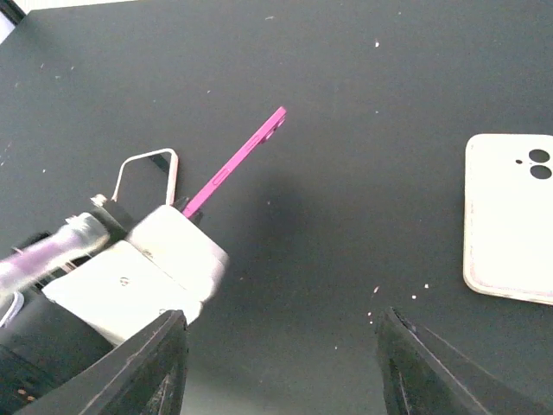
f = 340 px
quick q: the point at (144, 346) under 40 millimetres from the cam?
No.
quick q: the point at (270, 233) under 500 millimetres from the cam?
Yes.
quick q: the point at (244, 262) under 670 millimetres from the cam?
Yes.
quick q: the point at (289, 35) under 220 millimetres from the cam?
No.
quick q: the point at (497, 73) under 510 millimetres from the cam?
Yes.
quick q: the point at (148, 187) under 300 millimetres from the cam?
No.
